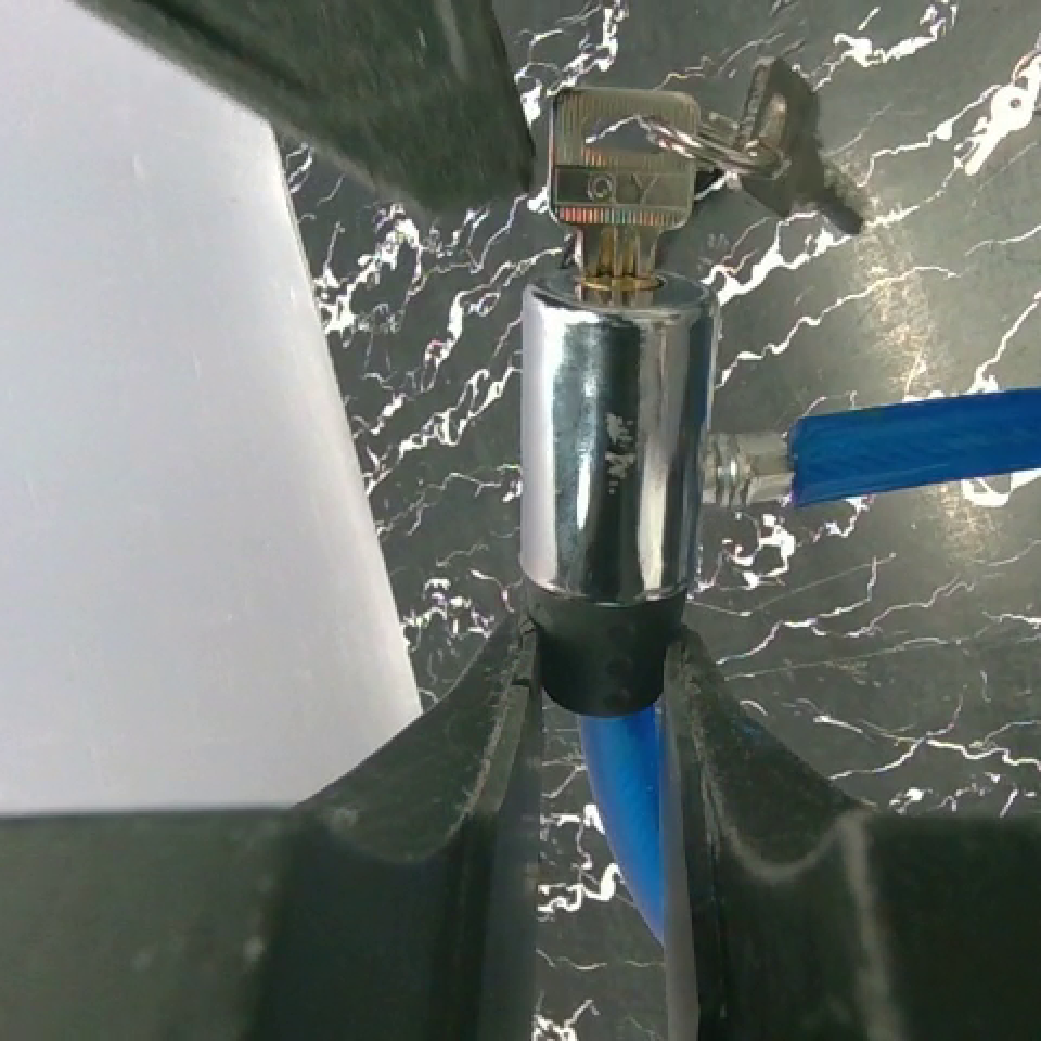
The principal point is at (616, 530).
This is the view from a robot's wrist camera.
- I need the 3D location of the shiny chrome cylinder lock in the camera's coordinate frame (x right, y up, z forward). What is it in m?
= (0.000, 0.022, 0.108)
